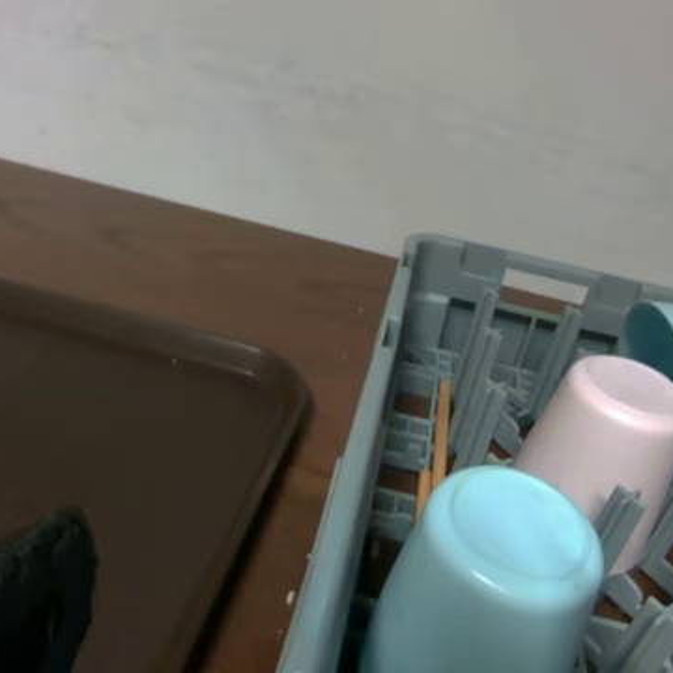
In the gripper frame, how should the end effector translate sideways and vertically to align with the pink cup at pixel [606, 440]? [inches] 3.9 in to the right, 3.0 in down
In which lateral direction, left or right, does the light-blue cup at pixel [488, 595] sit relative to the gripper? right
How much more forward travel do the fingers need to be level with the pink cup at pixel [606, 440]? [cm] 14.4 cm
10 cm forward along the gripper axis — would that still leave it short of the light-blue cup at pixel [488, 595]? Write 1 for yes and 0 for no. 0
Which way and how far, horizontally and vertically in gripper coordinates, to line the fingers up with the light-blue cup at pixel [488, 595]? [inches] 1.3 in to the right, 2.6 in down
